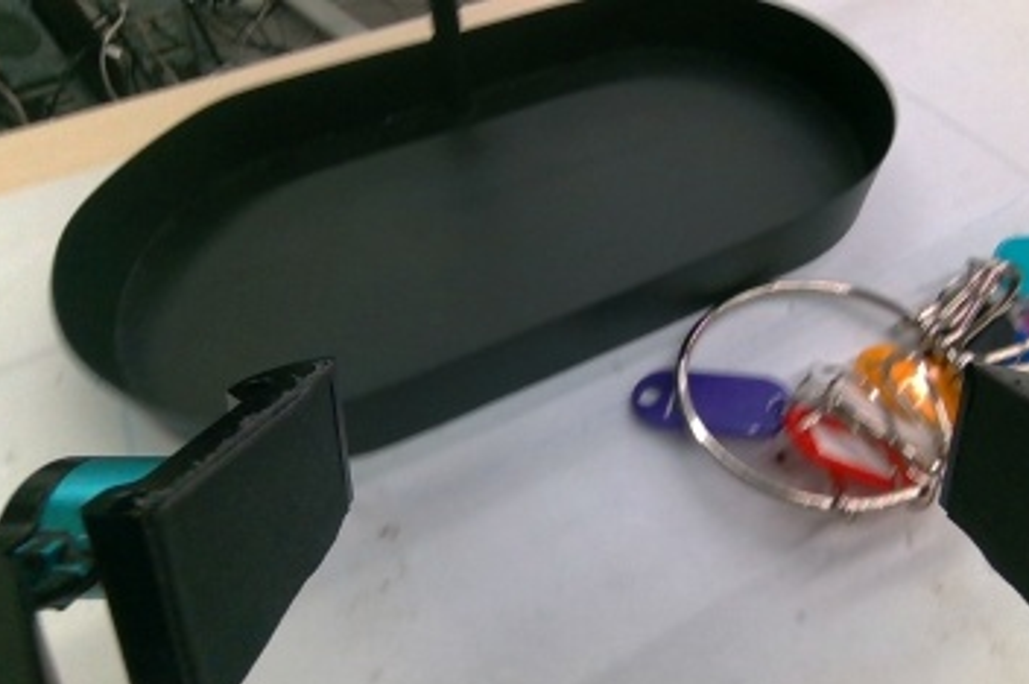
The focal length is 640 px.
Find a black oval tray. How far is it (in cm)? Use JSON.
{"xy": [463, 206], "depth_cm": 25.0}
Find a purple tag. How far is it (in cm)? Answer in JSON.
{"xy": [738, 401], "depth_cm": 18.8}
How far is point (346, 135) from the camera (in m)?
0.270
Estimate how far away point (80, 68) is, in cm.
117.4
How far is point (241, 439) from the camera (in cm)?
6.5
